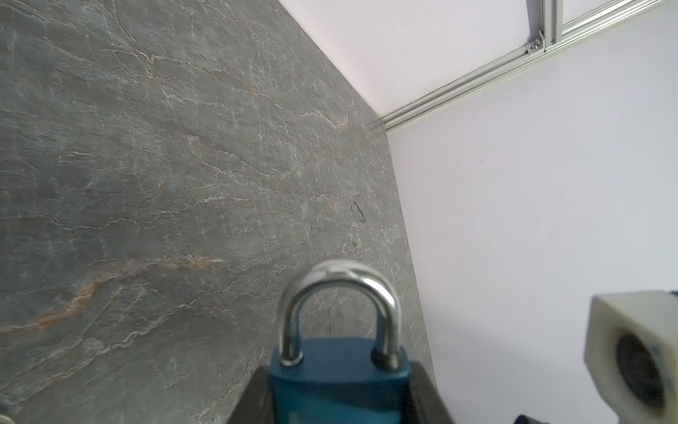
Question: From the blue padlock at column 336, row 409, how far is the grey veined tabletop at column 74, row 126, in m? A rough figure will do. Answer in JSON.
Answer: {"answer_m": 0.22}

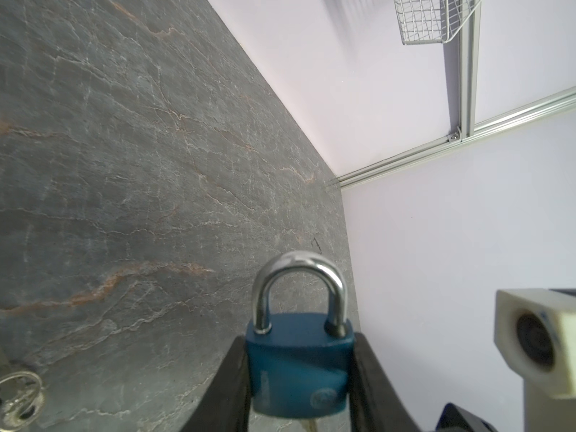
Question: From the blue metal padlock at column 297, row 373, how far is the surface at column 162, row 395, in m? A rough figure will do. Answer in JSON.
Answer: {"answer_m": 0.17}

